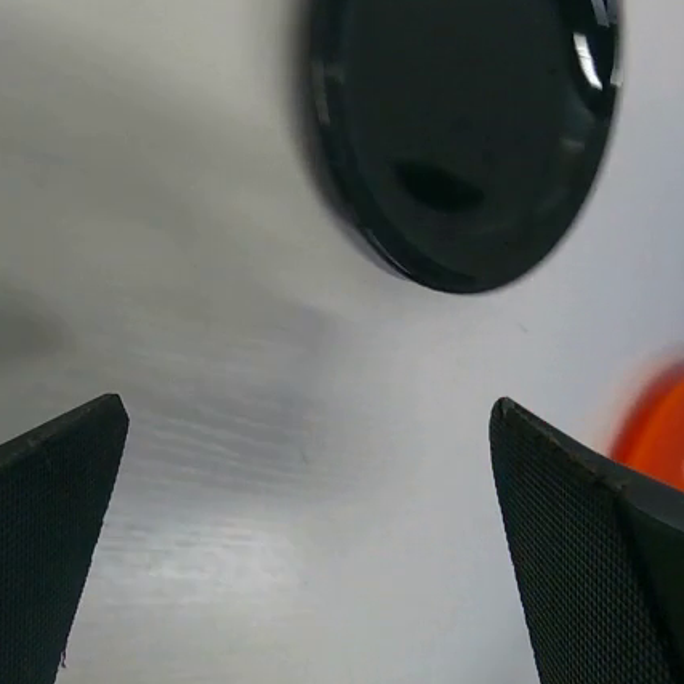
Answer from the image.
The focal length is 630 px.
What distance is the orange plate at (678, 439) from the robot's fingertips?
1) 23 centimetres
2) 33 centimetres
2
